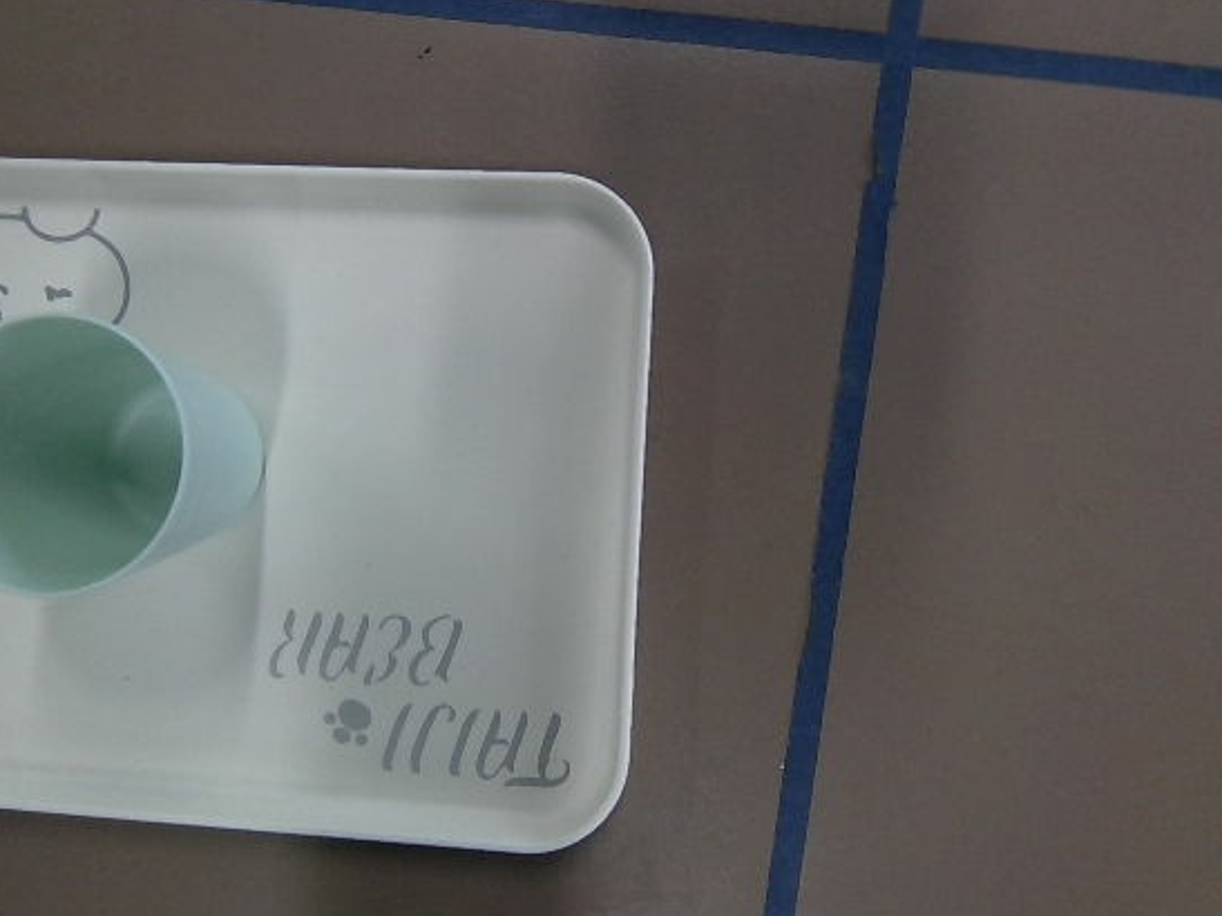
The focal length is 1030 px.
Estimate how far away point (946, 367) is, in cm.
34.0
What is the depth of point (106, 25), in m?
0.365
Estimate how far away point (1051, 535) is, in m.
0.336
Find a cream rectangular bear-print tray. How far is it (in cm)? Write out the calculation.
Pixel: (494, 365)
Edge pixels: (233, 827), (250, 166)
Size in pixels = sqrt((250 - 233)^2 + (827 - 166)^2) = 661 px
Physical size: about 22.5 cm
Depth = focal length * physical size / size in pixels = 1030 * 22.5 / 661 = 35.1 cm
